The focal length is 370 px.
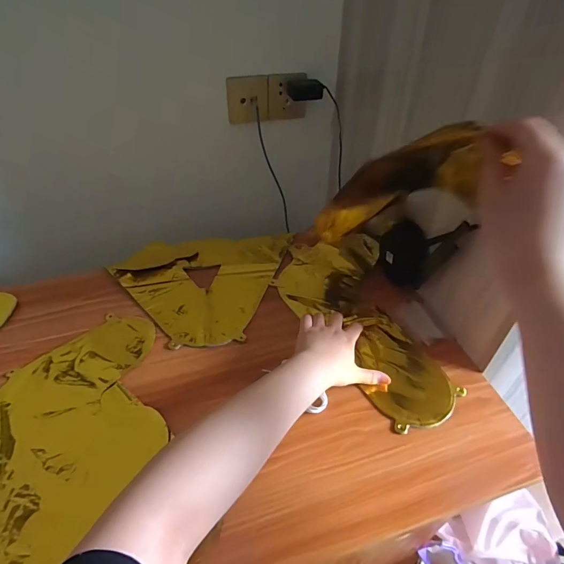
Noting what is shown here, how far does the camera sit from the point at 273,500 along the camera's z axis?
16.54 inches

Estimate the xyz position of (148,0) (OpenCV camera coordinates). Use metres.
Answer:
(-0.316, -0.667, 0.877)

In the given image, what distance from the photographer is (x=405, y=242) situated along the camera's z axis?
66.1cm

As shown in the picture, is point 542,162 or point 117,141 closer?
point 542,162

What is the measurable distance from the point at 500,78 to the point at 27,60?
2.911 ft

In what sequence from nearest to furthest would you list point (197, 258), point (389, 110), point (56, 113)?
1. point (389, 110)
2. point (197, 258)
3. point (56, 113)

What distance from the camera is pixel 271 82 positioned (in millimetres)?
765

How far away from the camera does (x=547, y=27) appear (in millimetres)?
358

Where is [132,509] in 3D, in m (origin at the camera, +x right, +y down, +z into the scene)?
(-0.115, 0.175, 0.284)

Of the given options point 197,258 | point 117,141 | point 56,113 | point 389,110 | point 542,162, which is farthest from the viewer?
point 117,141

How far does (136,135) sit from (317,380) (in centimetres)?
92.3

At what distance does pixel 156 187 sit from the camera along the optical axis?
3.625 ft

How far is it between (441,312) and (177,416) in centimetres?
44.0

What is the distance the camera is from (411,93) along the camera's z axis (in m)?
0.570

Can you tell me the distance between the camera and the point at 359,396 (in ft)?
1.685

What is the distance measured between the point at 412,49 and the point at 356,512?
2.056ft

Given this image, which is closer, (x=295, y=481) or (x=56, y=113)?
(x=295, y=481)

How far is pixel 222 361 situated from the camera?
0.566 m

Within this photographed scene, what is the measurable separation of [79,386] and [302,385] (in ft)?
1.106

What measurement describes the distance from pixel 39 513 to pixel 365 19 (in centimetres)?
86.3

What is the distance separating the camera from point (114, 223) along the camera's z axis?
102.4 cm

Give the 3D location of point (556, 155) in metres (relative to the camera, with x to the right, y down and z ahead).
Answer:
(0.198, -0.092, 0.268)

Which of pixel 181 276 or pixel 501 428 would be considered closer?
pixel 501 428
